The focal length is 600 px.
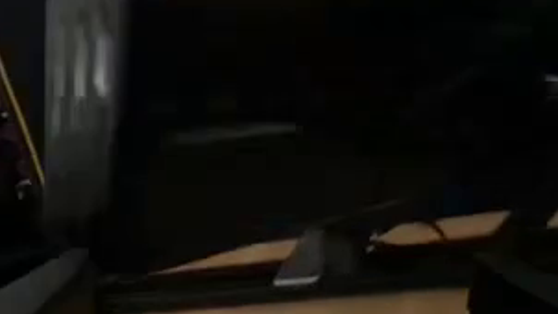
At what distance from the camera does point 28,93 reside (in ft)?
4.624

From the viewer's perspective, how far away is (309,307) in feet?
2.057

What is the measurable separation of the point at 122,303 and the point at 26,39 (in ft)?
2.937

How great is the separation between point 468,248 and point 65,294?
1.938 feet

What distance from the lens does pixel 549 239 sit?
61.2 centimetres

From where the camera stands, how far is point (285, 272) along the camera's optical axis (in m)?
0.666

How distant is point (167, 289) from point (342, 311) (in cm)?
23.6

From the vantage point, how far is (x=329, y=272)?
63.3 cm

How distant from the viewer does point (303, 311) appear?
0.620 m

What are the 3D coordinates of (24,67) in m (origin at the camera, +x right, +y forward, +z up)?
(-0.617, 1.393, 0.218)

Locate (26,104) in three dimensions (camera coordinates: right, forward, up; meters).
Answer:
(-0.624, 1.418, 0.130)

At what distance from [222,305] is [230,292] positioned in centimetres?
1.8

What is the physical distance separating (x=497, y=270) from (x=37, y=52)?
1438 mm

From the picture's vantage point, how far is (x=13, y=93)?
142.1 centimetres

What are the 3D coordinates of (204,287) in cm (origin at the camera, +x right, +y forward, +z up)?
(-9.1, 70.5, -15.5)

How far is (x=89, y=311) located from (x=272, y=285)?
22.48 inches

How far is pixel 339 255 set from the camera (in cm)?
63.0

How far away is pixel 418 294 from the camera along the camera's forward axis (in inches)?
23.59
